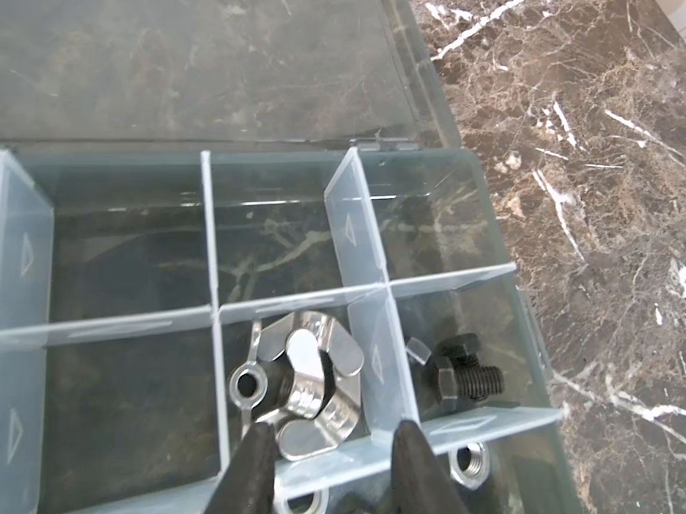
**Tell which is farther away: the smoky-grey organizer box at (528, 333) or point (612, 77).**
Point (612, 77)

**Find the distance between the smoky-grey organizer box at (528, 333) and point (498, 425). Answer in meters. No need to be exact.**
0.05m

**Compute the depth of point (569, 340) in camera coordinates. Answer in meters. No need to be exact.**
0.27m

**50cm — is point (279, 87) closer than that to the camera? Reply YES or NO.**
YES

